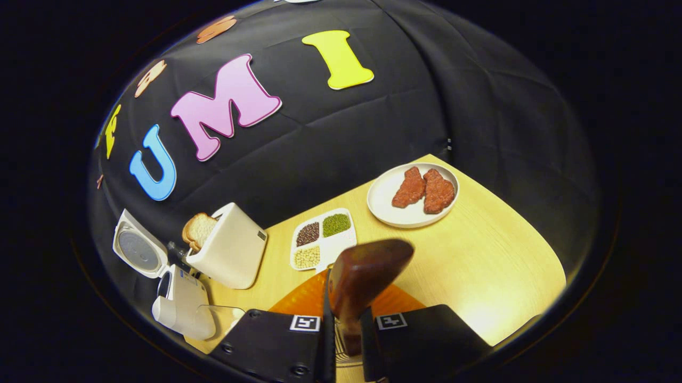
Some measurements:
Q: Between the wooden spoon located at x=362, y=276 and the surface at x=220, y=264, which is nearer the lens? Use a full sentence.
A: Looking at the surface at x=220, y=264 and the wooden spoon located at x=362, y=276, what sits nearer the lens is the wooden spoon located at x=362, y=276.
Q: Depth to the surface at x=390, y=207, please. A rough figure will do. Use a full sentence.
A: The surface at x=390, y=207 is at a depth of 35 centimeters.
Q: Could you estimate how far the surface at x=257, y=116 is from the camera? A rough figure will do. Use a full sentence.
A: The surface at x=257, y=116 has a depth from the camera of 42 centimeters.
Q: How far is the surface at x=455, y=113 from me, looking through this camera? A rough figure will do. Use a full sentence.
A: The camera depth at the surface at x=455, y=113 is 48 centimeters.
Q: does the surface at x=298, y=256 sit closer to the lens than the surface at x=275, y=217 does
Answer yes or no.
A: yes
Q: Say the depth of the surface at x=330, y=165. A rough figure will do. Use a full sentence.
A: The z-distance from the camera to the surface at x=330, y=165 is 56 centimeters.
